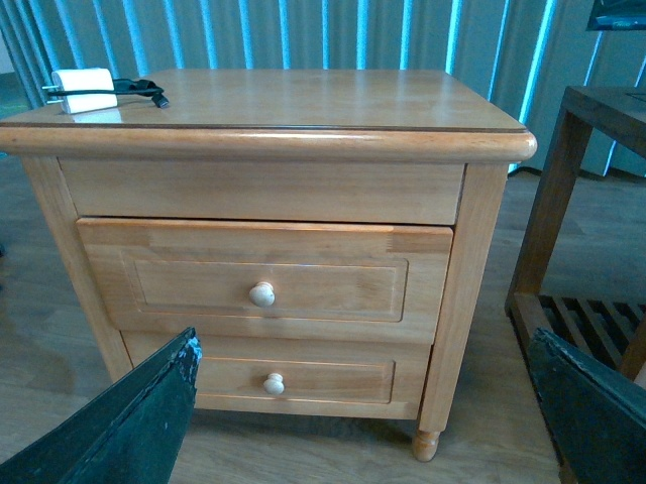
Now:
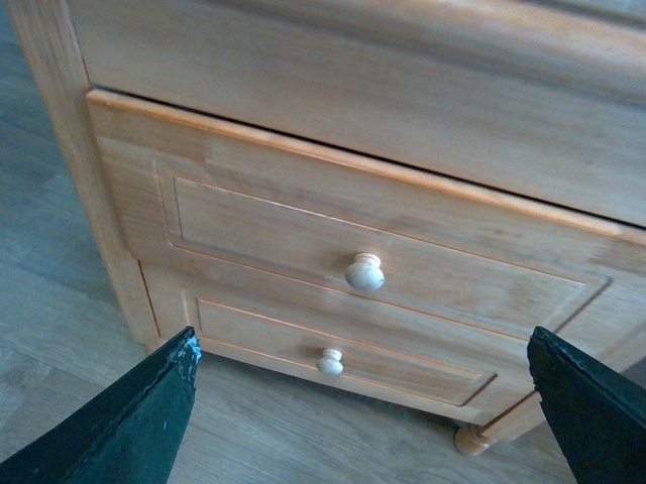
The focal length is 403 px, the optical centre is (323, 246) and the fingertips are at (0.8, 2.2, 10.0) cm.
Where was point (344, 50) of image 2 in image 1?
[208, 168]
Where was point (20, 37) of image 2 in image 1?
[38, 198]
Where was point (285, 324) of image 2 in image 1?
[234, 360]
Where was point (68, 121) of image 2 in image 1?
[66, 241]
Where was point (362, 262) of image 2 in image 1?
[258, 287]
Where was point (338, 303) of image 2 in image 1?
[260, 327]
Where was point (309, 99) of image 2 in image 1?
[198, 196]
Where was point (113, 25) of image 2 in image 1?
[89, 181]
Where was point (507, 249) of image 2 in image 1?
[339, 256]
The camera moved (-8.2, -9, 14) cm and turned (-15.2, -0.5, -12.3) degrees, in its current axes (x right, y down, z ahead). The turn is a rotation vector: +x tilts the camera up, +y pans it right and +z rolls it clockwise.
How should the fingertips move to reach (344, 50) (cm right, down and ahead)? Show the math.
Same point in image 1: (208, 168)
Lens distortion: small
Corrected for the turn = (208, 168) rotated by (15.2, 0.5, 12.3) degrees = (234, 23)
Shift in x = 234 - 344 = -110 px
Pixels from centre = 234 - 323 = -89 px
Depth = (focal length * move right - pixels from centre * move ahead) / shift = (403 * (-8.2) - (-89) * 14) / (-110) = (-3304.6 - (-1246)) / (-110) = -2058.6 / (-110) = 18.7 cm
Right of the camera = (x - centre x) * depth / focal length = (344 - 323) * 18.7 / 403 = 1.0 cm
Down from the camera = (y - centre y) * depth / focal length = (50 - 246) * 18.7 / 403 = -9.1 cm
Offset = (right, down, depth) - fingertips = (1.0, -9.1, 18.7) - (0.8, 2.2, 10.0) = (0.2, -11.3, 8.7) cm
Between the fingers? no
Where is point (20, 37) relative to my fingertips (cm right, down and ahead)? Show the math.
Same point in image 1: (38, 198)
Lens distortion: small, but the point shifts too little to triangulate reliably
Depth ≈ 21.4 cm
Right of the camera ≈ -16.3 cm
Down from the camera ≈ -11.2 cm
Offset = (right, down, depth) - fingertips = (-16.3, -11.2, 21.4) - (0.8, 2.2, 10.0) = (-17.1, -13.4, 11.4) cm
Between the fingers? no
